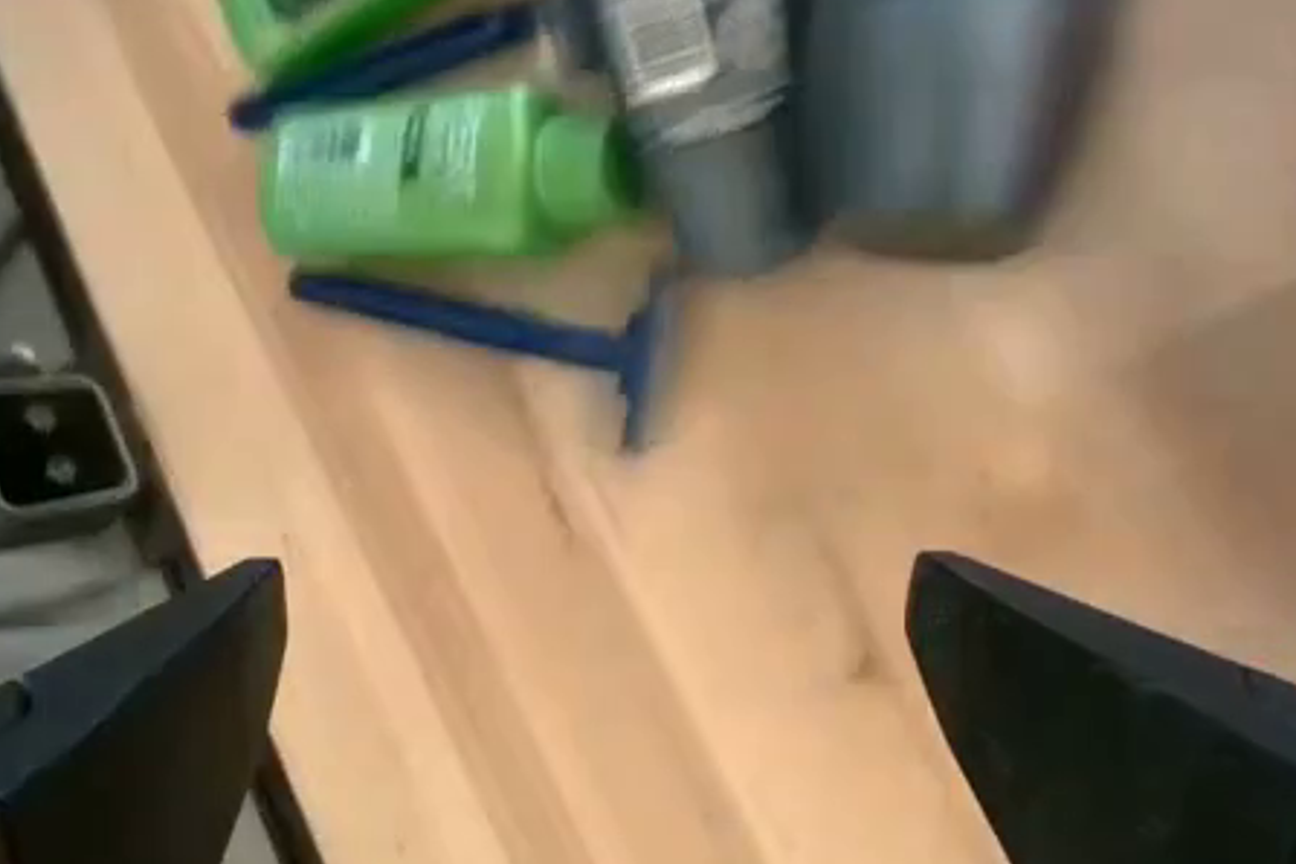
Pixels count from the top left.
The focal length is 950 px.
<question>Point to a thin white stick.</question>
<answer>Not visible.</answer>
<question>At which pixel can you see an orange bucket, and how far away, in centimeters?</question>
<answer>No orange bucket visible.</answer>
